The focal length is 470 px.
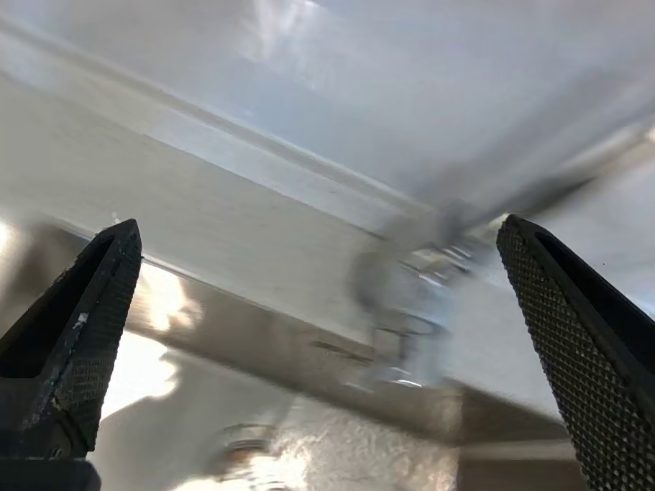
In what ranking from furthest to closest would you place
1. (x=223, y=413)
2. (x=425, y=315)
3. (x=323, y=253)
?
(x=223, y=413)
(x=323, y=253)
(x=425, y=315)

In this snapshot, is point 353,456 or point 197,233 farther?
point 353,456

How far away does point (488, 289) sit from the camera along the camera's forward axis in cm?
41.4

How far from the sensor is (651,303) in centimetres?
39.1

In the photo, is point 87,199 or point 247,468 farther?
point 247,468

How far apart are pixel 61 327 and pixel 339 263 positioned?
306 millimetres

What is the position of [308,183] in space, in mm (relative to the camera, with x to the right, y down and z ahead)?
(-16, -48, 370)

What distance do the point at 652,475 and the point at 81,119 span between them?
0.328 metres

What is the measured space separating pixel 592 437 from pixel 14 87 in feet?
1.068

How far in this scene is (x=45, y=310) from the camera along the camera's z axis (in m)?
0.085

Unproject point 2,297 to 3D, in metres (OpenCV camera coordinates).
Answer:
(-0.208, 0.033, 0.279)

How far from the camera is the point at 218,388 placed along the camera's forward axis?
1.665 ft

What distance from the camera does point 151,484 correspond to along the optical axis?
17.23 inches

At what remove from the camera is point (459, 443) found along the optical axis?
516mm

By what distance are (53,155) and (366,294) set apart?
0.247 metres

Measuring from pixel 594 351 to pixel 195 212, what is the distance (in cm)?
30.1

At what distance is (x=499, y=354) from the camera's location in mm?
401

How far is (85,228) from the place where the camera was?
0.970ft

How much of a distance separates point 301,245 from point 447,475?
0.332m

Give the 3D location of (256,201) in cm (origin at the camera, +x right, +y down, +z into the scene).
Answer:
(-5.7, -3.5, 37.3)

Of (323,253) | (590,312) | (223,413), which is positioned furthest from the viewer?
(223,413)

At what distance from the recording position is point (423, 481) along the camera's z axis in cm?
53.4

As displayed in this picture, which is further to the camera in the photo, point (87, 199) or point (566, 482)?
point (566, 482)
